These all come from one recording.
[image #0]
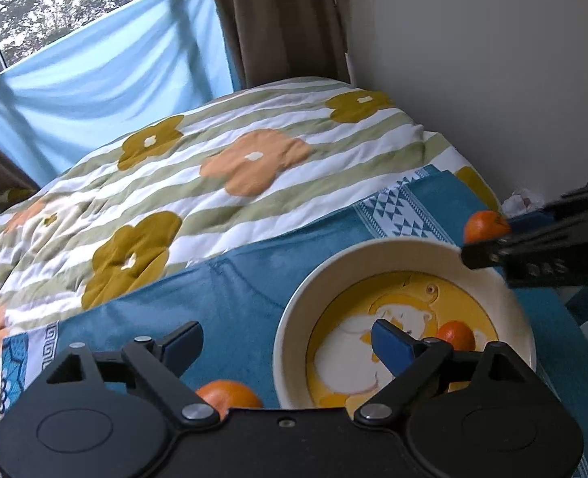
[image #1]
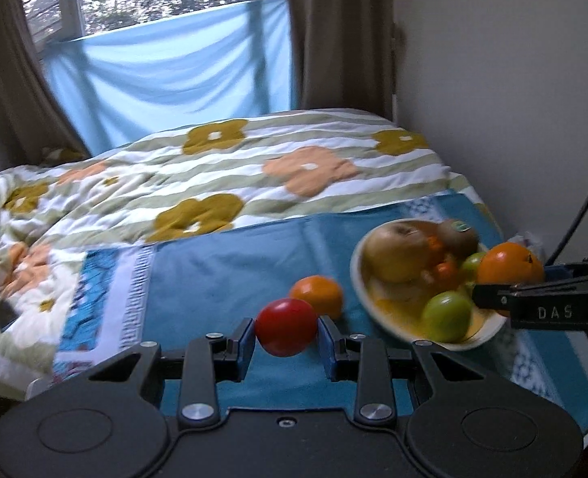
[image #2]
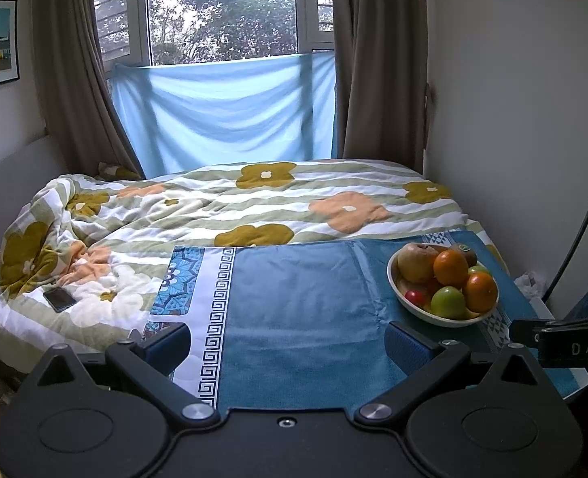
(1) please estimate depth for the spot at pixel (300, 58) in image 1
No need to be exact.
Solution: Its depth is about 1364 millimeters.
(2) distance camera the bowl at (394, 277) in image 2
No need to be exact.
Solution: 494 millimeters or so.
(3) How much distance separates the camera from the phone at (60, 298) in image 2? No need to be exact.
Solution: About 741 millimeters.
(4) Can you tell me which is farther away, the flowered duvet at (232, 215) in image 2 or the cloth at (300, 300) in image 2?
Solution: It's the flowered duvet.
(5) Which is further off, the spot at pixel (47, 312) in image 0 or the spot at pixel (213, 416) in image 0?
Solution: The spot at pixel (47, 312) in image 0 lies farther out.
